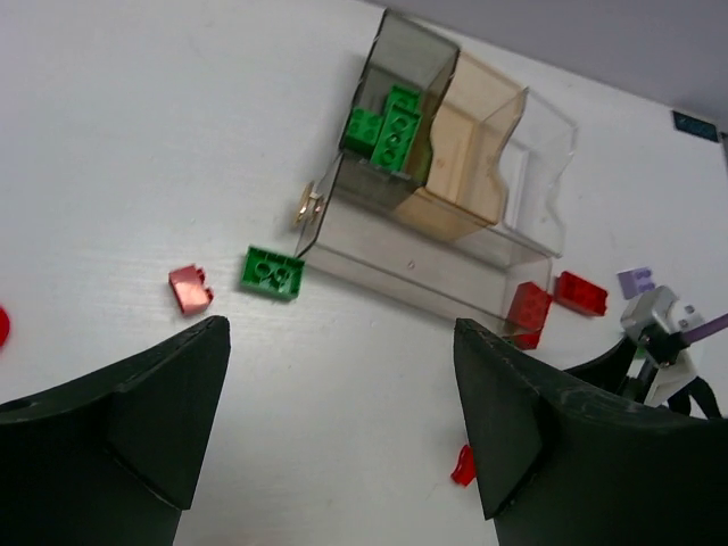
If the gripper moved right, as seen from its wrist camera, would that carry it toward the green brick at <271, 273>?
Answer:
no
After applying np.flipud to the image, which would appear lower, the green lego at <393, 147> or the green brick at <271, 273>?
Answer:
the green lego
